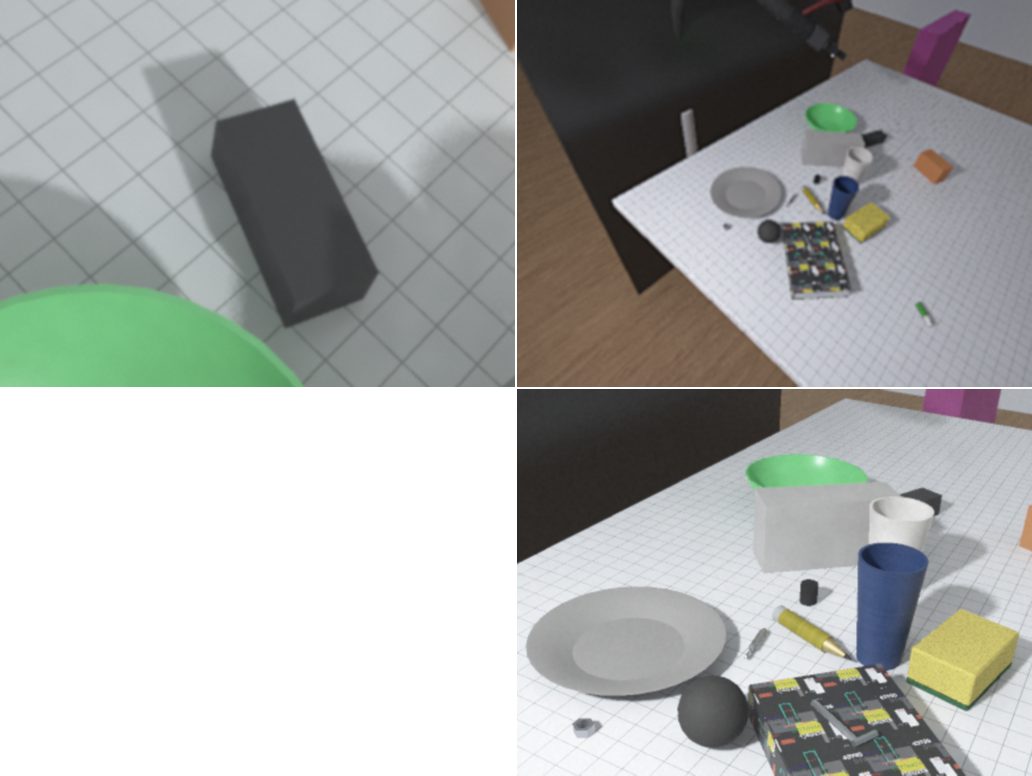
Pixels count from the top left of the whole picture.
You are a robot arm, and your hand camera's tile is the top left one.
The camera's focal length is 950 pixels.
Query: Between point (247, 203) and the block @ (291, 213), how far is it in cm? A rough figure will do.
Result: 2 cm.
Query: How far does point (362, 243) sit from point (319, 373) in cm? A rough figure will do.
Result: 6 cm.
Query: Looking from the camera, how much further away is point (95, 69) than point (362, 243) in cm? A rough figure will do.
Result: 6 cm.
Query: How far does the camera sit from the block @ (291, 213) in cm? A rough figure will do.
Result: 40 cm.
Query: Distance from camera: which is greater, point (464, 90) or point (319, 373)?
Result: Point (464, 90).
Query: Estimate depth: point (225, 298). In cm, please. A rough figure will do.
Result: 41 cm.
